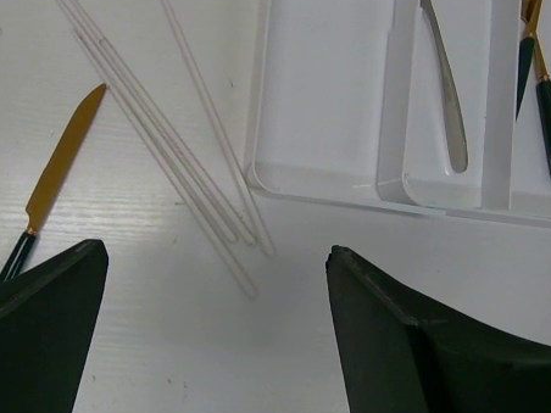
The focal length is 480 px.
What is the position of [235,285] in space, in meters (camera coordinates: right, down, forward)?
(-0.029, 0.057, 0.343)

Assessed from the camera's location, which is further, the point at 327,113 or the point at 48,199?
the point at 327,113

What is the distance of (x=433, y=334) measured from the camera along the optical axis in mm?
82

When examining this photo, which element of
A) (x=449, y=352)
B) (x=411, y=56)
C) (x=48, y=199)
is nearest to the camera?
(x=449, y=352)

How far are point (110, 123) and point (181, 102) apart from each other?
53mm

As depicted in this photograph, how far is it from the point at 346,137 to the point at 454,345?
0.974 ft

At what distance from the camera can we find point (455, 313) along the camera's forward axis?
3.64 inches

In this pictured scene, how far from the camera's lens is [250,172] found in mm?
348

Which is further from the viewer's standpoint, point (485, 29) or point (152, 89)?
point (485, 29)

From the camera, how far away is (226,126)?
0.347 meters

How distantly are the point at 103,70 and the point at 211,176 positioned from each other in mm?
109

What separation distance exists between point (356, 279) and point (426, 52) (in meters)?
0.305

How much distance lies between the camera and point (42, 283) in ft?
0.337

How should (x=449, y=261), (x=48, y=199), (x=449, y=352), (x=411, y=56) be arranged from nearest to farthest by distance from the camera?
(x=449, y=352)
(x=48, y=199)
(x=411, y=56)
(x=449, y=261)

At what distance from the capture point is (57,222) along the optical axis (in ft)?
1.054

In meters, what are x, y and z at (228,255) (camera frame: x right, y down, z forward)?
(-0.034, 0.035, 0.342)

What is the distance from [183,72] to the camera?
0.343 meters

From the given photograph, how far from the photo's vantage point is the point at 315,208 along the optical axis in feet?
1.172

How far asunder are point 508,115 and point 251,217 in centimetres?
19.9

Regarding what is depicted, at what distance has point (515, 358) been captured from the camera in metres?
0.065

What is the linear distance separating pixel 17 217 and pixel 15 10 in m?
0.148

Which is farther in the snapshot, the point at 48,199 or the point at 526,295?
the point at 526,295

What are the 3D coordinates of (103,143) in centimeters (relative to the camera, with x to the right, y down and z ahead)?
(-12.2, -4.5, 33.0)
